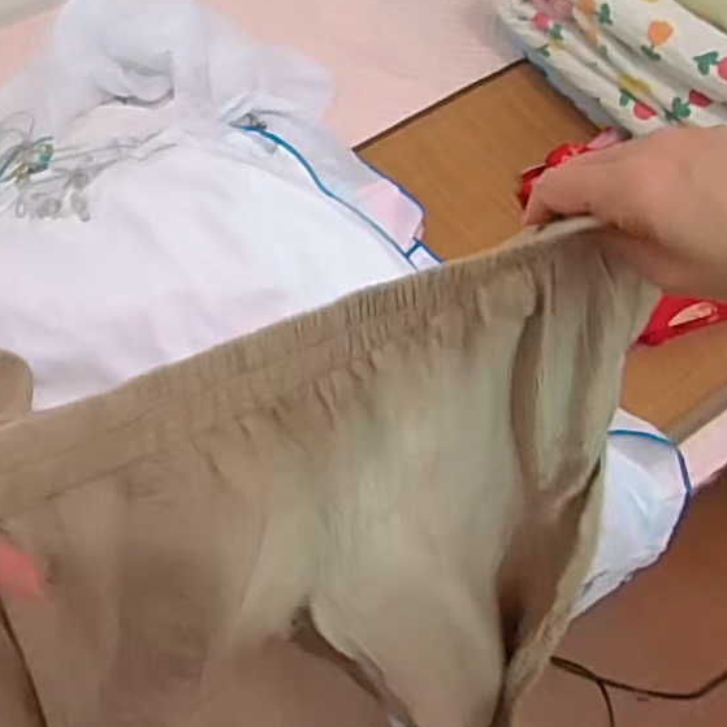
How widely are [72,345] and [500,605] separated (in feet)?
1.75

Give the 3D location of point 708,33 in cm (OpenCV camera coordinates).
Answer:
(41.7, -40.2, 91.5)

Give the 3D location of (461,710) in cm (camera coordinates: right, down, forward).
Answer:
(9.9, 35.7, 83.6)

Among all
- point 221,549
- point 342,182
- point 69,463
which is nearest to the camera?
point 69,463

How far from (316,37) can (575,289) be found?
0.95 m

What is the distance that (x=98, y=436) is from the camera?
0.28 m

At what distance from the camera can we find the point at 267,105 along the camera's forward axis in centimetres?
102.4

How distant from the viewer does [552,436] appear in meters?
0.51

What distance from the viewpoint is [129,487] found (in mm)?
305

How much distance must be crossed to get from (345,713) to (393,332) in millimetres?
618

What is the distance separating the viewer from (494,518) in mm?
676

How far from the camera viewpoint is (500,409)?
0.51 metres

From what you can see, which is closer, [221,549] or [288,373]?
[288,373]

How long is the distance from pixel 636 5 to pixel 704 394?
491 mm

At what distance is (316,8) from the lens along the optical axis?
1.23 m

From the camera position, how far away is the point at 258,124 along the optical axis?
3.380 feet

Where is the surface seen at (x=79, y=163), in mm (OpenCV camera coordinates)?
(-385, -272, 1007)

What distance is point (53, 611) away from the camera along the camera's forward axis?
30.4 centimetres

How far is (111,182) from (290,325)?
0.76m

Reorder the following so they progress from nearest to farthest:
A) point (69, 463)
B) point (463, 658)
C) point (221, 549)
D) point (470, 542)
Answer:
1. point (69, 463)
2. point (221, 549)
3. point (470, 542)
4. point (463, 658)

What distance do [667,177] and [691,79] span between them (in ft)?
2.49

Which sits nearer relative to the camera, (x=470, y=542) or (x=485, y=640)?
(x=470, y=542)
